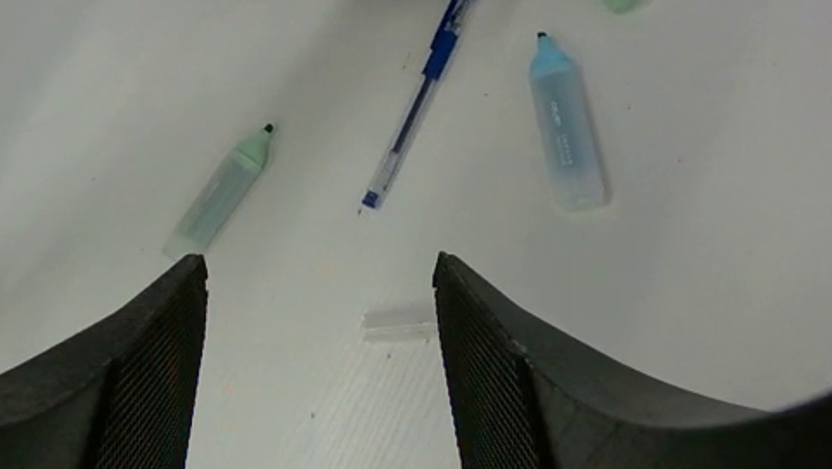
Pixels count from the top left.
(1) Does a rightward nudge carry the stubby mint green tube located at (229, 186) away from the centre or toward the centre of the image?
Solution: toward the centre
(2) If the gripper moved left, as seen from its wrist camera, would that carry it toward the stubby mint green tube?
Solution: yes
